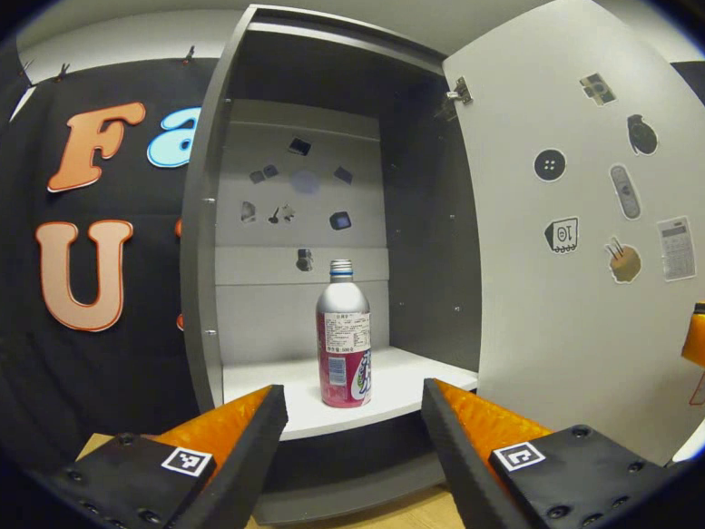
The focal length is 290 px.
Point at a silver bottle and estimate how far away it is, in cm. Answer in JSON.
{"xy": [343, 341], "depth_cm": 32.2}
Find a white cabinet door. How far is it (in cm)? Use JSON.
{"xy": [586, 242], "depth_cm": 23.3}
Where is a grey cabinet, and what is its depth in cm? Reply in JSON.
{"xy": [201, 224], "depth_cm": 24.1}
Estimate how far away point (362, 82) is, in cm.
47.4
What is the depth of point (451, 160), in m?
0.442
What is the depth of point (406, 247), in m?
0.578
